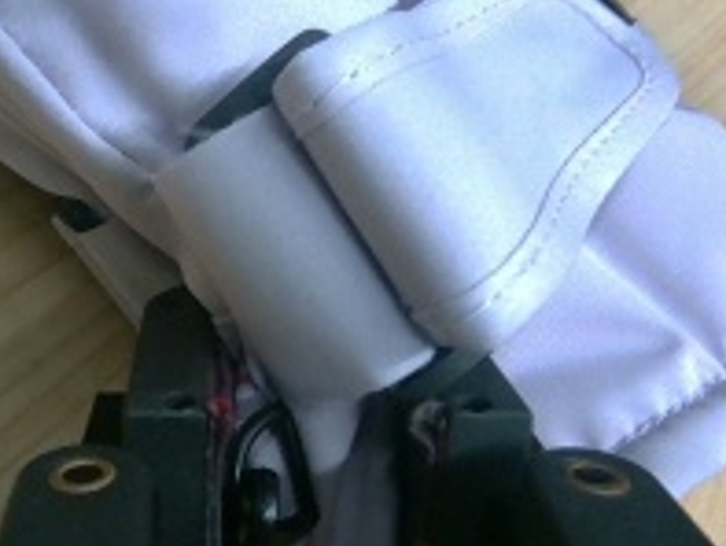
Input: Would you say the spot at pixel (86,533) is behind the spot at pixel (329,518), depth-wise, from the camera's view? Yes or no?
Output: No.
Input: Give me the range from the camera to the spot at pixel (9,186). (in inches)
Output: 5 inches.
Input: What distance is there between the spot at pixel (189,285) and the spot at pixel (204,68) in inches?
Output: 1 inch.
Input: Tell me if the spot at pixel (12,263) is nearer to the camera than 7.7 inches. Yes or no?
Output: Yes.
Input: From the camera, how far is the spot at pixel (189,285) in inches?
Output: 4 inches.
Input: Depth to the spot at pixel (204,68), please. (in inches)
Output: 3 inches.
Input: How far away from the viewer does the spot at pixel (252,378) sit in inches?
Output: 3 inches.
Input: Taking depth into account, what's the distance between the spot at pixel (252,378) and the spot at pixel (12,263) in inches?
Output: 2 inches.
